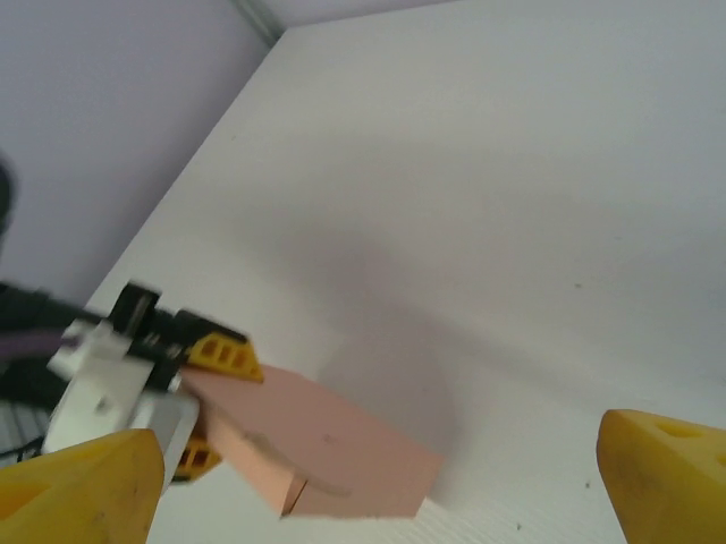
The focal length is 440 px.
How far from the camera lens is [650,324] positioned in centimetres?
27.0

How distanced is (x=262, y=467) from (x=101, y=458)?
0.113 m

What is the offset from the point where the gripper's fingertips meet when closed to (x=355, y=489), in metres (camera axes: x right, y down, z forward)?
(-0.005, 0.061, 0.102)

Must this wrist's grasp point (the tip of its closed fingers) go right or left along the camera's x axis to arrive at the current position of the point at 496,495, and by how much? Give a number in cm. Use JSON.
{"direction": "right", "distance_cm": 8.0}

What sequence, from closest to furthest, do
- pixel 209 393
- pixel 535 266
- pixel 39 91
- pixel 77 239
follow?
pixel 209 393 < pixel 535 266 < pixel 39 91 < pixel 77 239

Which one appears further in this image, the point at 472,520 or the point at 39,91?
the point at 39,91

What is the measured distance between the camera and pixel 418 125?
18.97 inches

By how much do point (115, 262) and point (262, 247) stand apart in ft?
1.189

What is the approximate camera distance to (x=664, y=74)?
348 millimetres

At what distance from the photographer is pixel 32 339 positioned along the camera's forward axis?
0.192 m

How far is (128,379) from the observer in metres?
0.185

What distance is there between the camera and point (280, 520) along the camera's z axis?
1.107 ft

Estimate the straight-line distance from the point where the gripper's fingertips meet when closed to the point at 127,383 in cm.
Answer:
13.4

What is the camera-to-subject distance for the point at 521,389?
0.964 ft

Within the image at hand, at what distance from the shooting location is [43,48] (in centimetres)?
59.3

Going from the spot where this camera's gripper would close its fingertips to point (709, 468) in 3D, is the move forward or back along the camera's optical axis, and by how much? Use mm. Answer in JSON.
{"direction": "back", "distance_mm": 28}

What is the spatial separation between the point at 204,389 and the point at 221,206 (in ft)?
1.536

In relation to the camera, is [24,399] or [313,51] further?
[313,51]

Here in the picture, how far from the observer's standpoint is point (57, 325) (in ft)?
0.687

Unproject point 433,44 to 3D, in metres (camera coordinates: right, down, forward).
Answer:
(0.084, -0.276, 0.535)

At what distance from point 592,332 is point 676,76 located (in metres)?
0.220

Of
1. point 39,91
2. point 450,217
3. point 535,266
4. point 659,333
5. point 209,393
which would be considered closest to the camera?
point 209,393

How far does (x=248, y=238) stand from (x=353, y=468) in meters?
0.398

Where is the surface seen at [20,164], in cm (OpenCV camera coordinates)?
(-48.3, -14.9, 61.5)

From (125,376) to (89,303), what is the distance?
0.631 meters

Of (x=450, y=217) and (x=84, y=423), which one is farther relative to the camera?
(x=450, y=217)

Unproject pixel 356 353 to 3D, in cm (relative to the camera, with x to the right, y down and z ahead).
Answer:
(-0.7, 7.0, 38.0)
